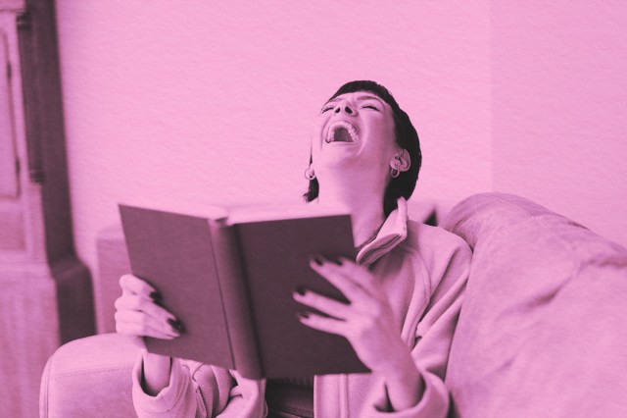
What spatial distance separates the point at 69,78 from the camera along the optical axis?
2232 millimetres

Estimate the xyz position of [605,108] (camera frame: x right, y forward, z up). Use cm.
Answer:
(66, 124, 23)

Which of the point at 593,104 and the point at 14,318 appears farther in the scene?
the point at 14,318

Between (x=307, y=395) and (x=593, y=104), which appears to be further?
(x=593, y=104)

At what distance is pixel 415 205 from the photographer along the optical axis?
1.57 m

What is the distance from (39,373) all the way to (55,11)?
4.61 ft

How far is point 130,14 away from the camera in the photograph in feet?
7.00

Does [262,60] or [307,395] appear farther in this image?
[262,60]

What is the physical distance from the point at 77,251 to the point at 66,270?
22 centimetres

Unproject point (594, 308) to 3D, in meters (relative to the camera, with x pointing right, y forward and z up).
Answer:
(0.30, 0.59, -0.11)

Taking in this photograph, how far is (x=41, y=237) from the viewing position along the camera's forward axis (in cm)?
200

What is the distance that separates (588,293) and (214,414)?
2.30 feet

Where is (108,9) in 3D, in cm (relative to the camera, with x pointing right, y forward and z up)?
(-81, 215, 79)

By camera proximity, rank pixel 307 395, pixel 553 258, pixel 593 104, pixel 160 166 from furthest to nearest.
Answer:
pixel 160 166, pixel 593 104, pixel 307 395, pixel 553 258

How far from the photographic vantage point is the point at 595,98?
1260mm

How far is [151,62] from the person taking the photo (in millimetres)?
2135

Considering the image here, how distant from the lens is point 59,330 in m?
2.01

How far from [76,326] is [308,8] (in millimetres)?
1498

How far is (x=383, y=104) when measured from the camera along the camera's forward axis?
1.09 metres

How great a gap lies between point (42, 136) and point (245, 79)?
0.78m

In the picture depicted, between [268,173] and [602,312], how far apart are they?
157 cm

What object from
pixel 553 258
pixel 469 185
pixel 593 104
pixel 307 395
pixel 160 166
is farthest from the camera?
pixel 160 166

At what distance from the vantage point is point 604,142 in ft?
4.10
